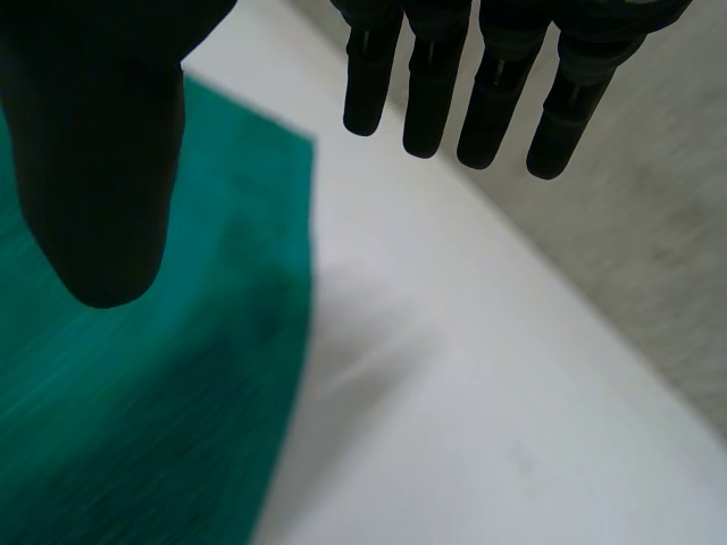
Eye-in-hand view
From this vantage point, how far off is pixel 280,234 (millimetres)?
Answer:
Approximately 294 mm.
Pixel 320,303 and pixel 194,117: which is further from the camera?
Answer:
That's pixel 194,117.
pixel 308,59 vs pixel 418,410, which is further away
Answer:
Pixel 308,59, I'd say.
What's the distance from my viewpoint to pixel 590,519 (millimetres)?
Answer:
Estimated at 282 mm.
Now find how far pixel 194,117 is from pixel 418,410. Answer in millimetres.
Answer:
They're about 258 mm apart.
